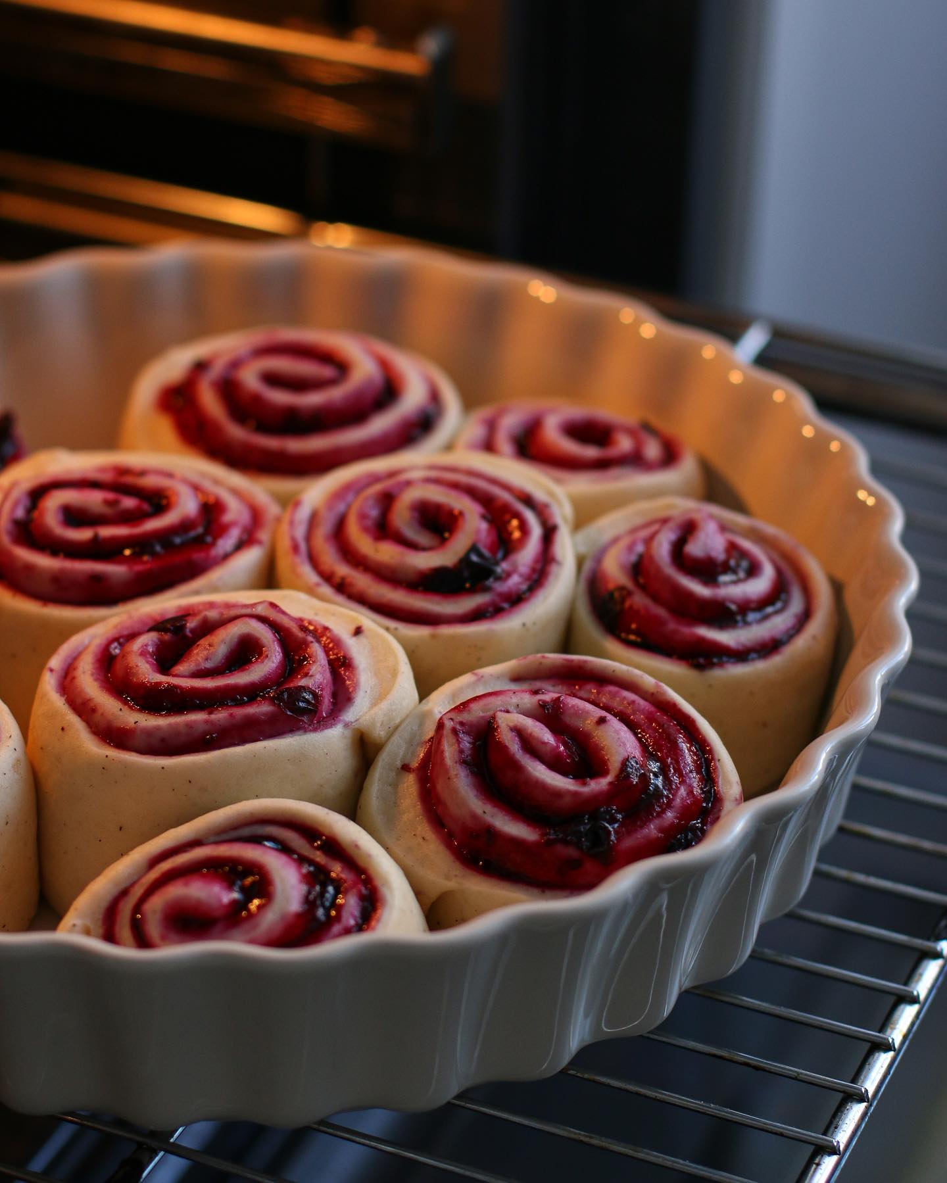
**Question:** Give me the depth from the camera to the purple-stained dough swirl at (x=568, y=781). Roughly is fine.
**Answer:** 393 mm

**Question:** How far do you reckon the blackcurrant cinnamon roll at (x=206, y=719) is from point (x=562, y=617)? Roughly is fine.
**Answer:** 86 mm

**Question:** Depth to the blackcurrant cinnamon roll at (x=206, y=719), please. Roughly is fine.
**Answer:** 404 mm

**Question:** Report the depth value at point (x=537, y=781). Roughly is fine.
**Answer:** 391 mm

